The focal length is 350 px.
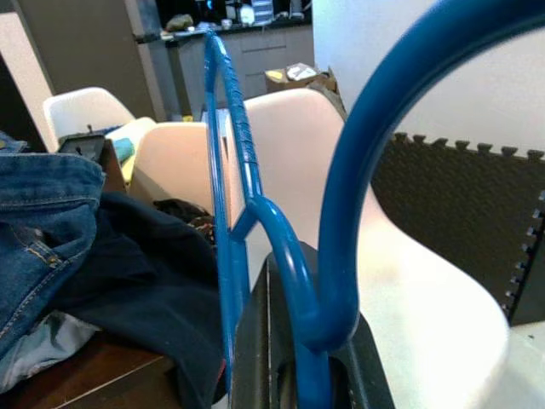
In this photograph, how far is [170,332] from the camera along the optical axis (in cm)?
30.0

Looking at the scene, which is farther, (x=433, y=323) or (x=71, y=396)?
(x=433, y=323)

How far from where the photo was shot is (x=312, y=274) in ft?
0.236

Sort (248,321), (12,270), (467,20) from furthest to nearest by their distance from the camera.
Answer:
1. (12,270)
2. (248,321)
3. (467,20)

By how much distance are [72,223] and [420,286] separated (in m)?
0.672

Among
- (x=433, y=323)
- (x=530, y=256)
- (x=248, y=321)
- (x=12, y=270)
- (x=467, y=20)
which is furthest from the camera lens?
(x=530, y=256)

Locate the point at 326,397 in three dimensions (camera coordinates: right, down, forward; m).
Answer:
(0.010, 0.036, 0.063)

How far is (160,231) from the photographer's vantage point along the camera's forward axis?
368mm

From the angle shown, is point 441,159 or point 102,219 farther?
point 441,159

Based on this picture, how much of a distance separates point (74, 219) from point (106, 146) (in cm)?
48.6

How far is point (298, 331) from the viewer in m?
0.066

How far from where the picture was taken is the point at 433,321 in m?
0.661

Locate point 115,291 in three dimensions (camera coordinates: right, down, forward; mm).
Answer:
(-139, 81, 305)

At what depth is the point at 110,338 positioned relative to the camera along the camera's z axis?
298 mm

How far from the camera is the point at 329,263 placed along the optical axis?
6.1cm

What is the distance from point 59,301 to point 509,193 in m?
1.029

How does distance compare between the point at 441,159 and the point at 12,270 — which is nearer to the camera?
the point at 12,270

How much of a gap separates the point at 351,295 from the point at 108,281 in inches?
11.42

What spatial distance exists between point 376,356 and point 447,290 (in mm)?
745

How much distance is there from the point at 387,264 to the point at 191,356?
0.585 meters

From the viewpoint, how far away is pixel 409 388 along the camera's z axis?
562mm

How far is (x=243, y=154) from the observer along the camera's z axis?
0.120 m

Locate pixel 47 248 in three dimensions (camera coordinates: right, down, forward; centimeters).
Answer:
(-18.0, 3.9, 27.6)
